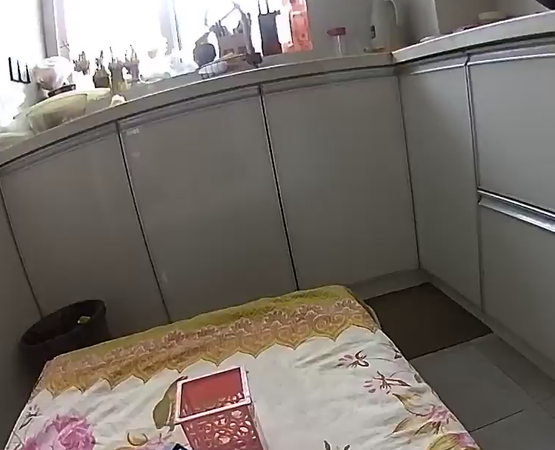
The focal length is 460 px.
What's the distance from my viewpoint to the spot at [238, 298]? Maybe 1.366 meters.
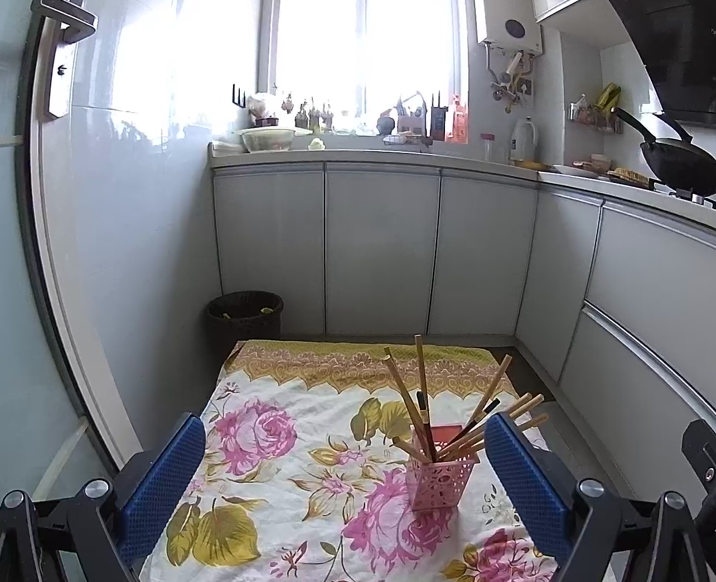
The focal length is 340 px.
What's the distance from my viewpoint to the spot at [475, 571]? Maybe 0.295 meters.
